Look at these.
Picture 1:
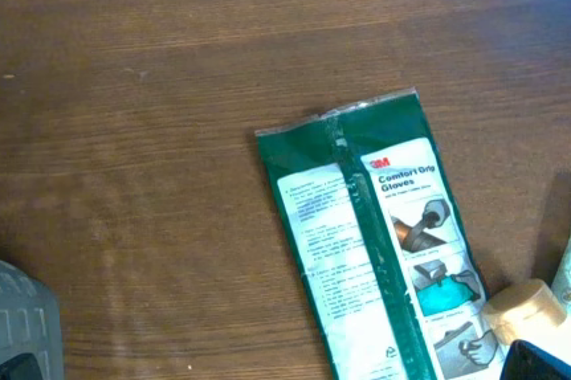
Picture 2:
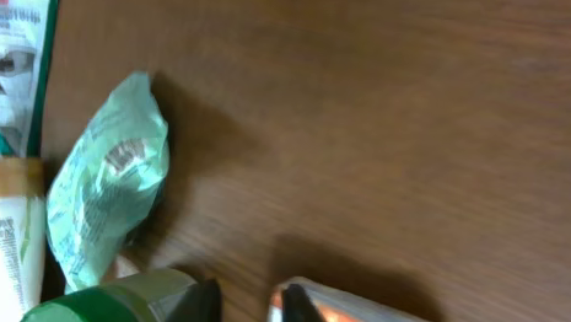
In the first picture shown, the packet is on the right.
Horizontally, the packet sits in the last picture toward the left.
